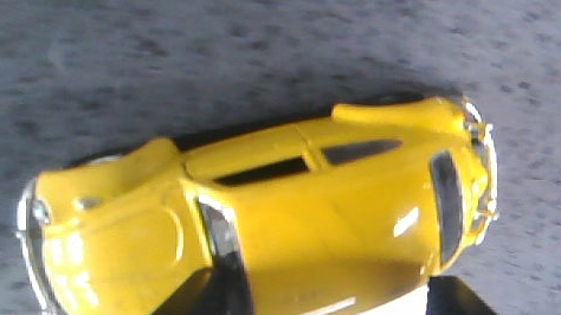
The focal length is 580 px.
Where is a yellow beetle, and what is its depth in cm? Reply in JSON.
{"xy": [331, 213], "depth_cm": 11.3}
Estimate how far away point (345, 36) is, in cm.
13.2
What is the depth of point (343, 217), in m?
0.114
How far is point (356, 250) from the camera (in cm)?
11.6
